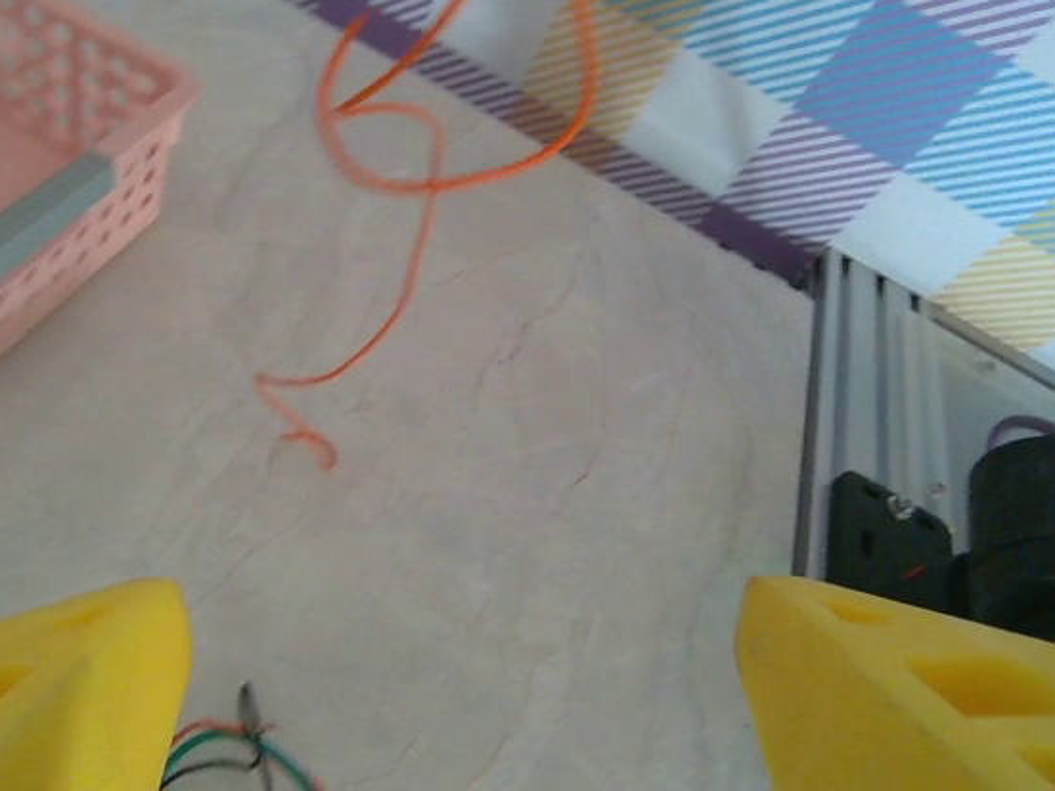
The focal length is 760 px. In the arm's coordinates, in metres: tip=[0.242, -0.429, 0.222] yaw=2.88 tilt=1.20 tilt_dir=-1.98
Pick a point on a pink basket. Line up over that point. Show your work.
Pink basket: at (18, 121)
Spot straight below the gripper: below the picture
Gap right in the picture ≈ -0.164 m
Gap up in the picture ≈ 0.286 m
Picture right, in the arm's axes = (cos(yaw), sin(yaw)) = (cos(2.88), sin(2.88)) = (-0.966, 0.259)
Picture up, in the arm's axes = (-sin(yaw), cos(yaw)) = (-0.259, -0.966)
Move = gap right × picture right + gap up × picture up = -0.164 × (-0.966, 0.259) + 0.286 × (-0.259, -0.966) = (0.084, -0.319) m
Target = tip + move = (0.242, -0.429) + (0.084, -0.319) = (0.326, -0.748) m
Length of the move = √(0.084² + (-0.319)²) = 0.330 m
Lined up before the move (within 0.02 m)? 0.330 ≥ 0.02, so no
